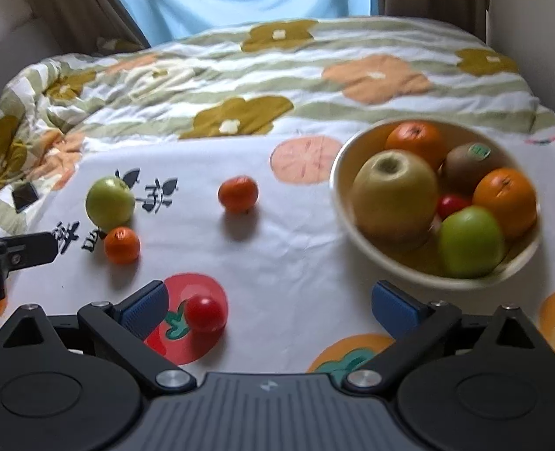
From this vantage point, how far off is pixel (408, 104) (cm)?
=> 68.9 cm
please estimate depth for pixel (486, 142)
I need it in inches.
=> 11.0 in
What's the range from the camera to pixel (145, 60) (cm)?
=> 105.7 cm
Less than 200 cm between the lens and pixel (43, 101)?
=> Yes
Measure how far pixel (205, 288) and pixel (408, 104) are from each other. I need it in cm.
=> 65.4 cm
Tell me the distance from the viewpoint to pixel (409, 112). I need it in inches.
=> 26.4 in
